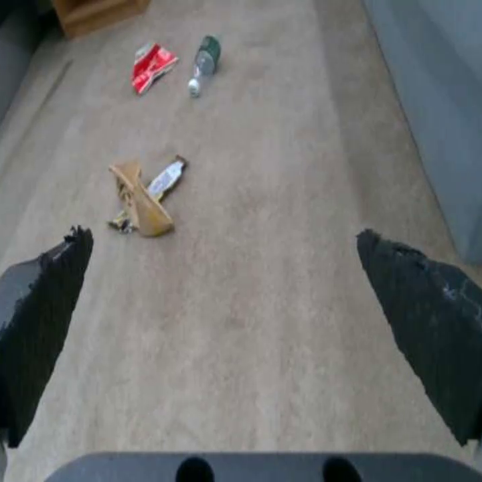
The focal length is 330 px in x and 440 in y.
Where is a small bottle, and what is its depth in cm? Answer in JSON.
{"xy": [209, 54], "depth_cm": 89.9}
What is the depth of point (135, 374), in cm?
50.6
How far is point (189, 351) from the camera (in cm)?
49.9
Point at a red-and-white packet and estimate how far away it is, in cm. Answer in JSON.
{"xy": [152, 59], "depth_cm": 104.8}
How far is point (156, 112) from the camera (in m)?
0.92
